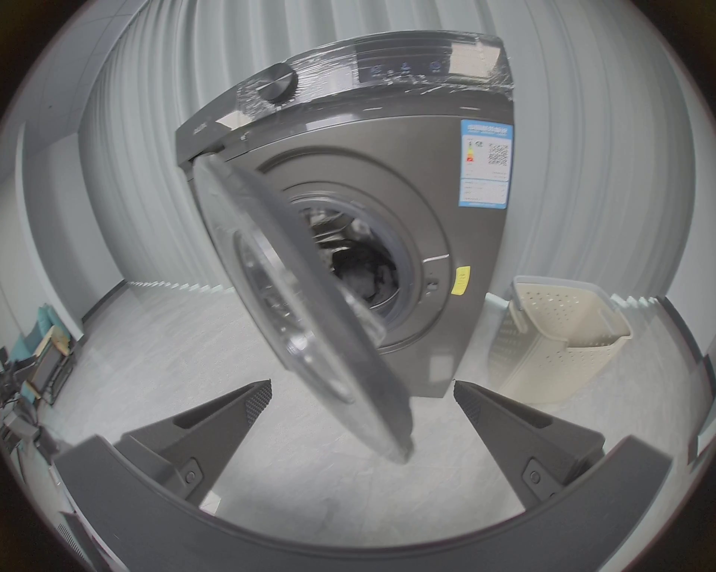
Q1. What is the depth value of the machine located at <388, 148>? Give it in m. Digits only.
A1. 0.209

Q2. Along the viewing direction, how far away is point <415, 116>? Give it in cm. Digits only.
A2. 17.6

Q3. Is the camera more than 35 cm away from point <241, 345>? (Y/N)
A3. Y

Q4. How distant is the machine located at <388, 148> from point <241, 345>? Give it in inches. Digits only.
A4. 39.7

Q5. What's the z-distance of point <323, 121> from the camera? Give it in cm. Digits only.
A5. 19.9

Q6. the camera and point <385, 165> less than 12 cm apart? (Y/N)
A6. N

